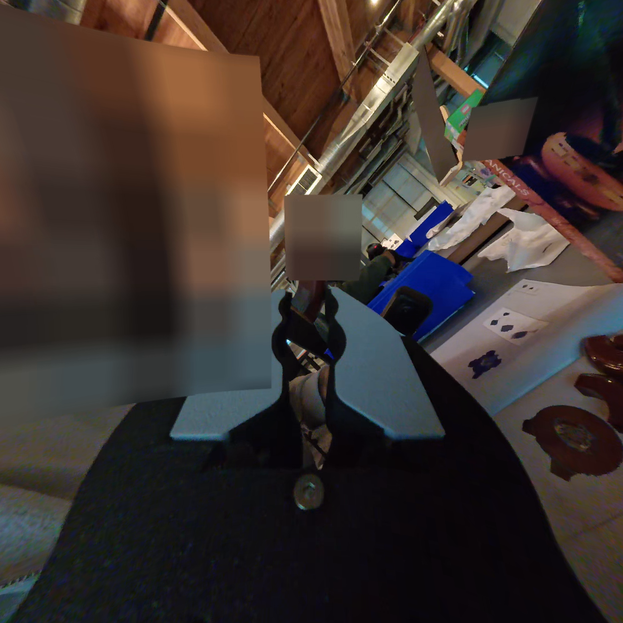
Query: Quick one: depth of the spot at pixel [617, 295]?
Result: about 20.2 centimeters
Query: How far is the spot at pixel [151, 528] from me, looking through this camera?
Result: about 4.5 centimeters
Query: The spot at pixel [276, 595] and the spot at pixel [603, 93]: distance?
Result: about 20.2 centimeters
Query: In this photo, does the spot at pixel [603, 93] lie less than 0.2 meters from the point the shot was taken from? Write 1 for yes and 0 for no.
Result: 1
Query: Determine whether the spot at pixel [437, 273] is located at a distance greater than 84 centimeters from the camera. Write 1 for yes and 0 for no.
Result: 0
